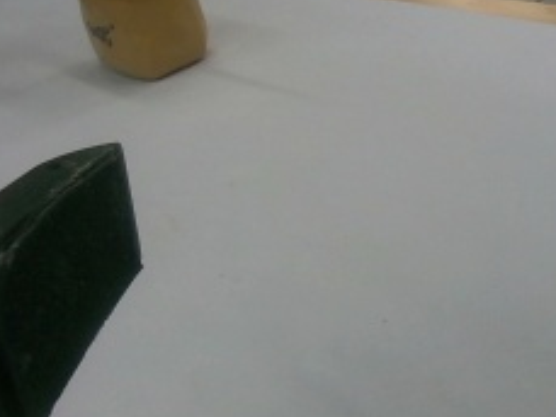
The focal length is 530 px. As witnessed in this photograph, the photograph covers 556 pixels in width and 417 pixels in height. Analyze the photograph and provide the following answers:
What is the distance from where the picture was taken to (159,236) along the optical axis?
0.24m

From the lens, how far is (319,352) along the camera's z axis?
179 mm

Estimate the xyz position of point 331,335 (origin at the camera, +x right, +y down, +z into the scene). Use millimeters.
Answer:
(19, 44, 183)

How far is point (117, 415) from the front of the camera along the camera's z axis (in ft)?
0.58

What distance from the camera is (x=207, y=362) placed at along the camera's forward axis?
18.5 cm

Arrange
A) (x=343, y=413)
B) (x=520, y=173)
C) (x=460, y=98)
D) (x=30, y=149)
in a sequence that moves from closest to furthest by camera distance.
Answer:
(x=343, y=413) → (x=520, y=173) → (x=460, y=98) → (x=30, y=149)

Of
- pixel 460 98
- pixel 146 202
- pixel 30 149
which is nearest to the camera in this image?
pixel 146 202

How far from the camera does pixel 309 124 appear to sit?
0.29 m

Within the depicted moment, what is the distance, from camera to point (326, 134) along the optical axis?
285mm

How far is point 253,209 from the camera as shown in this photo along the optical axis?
24.4 cm

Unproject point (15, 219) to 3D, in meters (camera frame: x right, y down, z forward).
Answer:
(-0.032, 0.001, 0.071)

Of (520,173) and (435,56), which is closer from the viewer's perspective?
(520,173)

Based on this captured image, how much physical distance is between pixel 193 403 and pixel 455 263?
0.10 m

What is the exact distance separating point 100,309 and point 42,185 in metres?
0.02

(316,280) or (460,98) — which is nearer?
(316,280)

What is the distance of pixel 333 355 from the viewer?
0.581ft

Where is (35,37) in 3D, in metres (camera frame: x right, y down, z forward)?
(-0.203, -0.146, 0.473)

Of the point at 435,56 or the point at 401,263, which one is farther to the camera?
the point at 435,56

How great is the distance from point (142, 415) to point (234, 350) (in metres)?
0.03

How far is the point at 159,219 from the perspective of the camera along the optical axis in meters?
0.25

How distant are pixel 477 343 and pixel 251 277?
88mm

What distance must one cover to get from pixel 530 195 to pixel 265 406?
141 mm

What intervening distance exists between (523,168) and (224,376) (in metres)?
0.16
